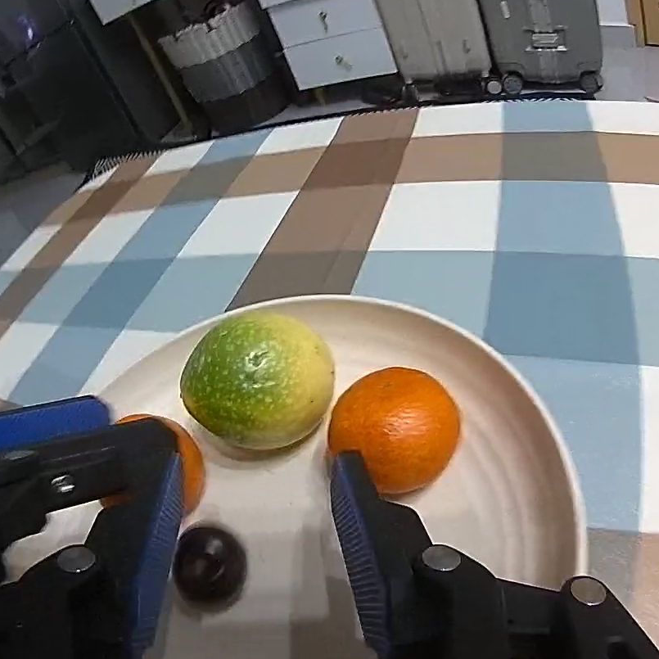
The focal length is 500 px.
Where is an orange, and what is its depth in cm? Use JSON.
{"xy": [398, 417], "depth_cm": 14.4}
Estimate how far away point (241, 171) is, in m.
0.40
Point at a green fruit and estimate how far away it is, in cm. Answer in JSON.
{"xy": [257, 380], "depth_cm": 16.6}
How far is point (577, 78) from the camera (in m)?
1.35
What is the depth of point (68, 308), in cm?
35.0
